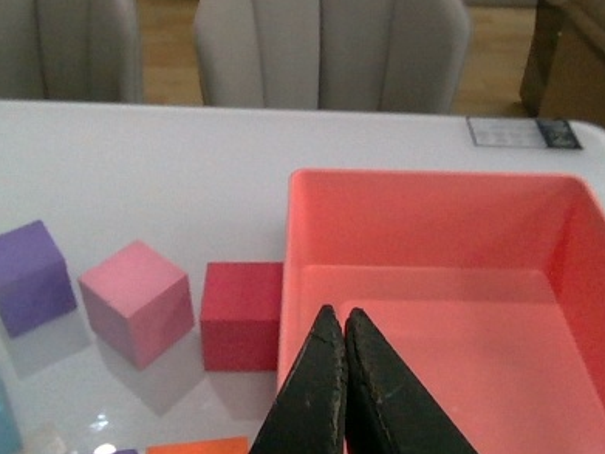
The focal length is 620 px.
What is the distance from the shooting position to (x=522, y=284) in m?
0.55

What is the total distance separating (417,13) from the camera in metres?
1.01

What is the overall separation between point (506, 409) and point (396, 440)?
0.42 metres

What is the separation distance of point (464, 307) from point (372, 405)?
1.538 feet

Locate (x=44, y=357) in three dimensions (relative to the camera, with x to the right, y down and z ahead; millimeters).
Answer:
(-203, 102, 484)

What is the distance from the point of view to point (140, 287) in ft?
1.50

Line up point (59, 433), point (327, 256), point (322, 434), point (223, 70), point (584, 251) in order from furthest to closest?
point (223, 70) → point (327, 256) → point (584, 251) → point (59, 433) → point (322, 434)

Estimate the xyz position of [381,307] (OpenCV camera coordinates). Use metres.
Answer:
(0.066, 0.067, 0.523)

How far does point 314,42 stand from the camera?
3.453ft

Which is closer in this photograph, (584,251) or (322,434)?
(322,434)

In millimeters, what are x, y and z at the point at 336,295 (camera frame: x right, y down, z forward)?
(29, 57, 531)

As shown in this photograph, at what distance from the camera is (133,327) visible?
17.66 inches

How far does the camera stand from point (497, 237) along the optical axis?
0.54m

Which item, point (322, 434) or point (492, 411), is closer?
point (322, 434)

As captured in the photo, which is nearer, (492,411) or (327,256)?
(492,411)

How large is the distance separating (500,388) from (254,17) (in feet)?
2.50

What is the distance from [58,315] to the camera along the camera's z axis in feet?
1.68

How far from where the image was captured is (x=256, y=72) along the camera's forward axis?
104.2cm

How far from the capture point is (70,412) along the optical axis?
447 millimetres

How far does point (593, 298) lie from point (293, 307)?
23.3cm

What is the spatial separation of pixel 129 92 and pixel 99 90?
0.201 ft

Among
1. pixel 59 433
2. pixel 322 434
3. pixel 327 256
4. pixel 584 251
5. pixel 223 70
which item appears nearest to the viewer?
pixel 322 434
